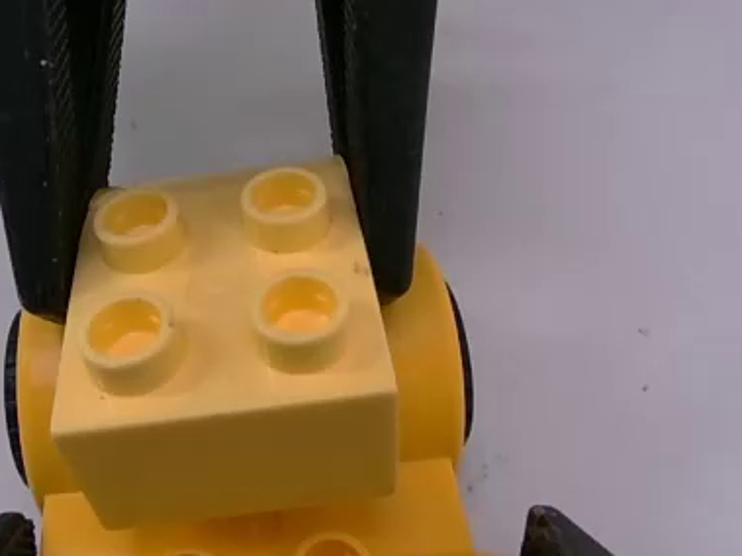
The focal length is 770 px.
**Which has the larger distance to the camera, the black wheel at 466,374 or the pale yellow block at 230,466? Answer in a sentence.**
In terms of distance to the camera, between the black wheel at 466,374 and the pale yellow block at 230,466 the larger belongs to the black wheel.

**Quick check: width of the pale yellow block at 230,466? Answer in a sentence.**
Edge to edge, the pale yellow block at 230,466 spans 0.033 m.

